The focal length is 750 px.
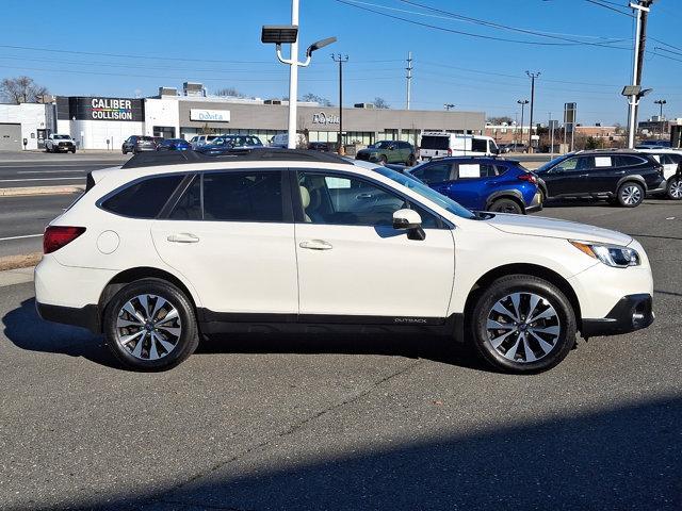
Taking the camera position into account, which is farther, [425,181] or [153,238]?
[425,181]

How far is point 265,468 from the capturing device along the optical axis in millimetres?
4129

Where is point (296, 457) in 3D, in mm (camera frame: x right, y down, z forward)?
(-252, 1151, 4277)

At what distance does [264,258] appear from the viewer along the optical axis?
5.73 metres

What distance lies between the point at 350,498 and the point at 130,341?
272cm

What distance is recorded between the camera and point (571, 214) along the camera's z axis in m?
19.1

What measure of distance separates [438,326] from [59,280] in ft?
9.83

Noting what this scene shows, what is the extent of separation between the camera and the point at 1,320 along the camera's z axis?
301 inches

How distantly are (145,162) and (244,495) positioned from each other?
3291 mm

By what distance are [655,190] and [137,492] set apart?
68.3ft

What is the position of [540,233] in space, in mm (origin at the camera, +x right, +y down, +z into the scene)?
(1536, -168, 5766)

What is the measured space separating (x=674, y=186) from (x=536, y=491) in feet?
71.4

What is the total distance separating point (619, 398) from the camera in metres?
5.18

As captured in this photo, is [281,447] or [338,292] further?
[338,292]

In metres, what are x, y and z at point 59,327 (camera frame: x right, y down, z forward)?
(-2.78, 0.71, 7.39)

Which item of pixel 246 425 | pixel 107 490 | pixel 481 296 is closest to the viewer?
pixel 107 490

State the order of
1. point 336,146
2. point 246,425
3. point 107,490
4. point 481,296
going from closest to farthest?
point 107,490
point 246,425
point 481,296
point 336,146

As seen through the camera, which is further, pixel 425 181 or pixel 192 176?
pixel 425 181

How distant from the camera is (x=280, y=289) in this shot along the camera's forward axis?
227 inches

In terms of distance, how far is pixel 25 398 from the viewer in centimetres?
532

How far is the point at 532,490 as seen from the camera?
150 inches

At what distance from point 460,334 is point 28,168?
129ft

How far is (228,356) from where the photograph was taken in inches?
249
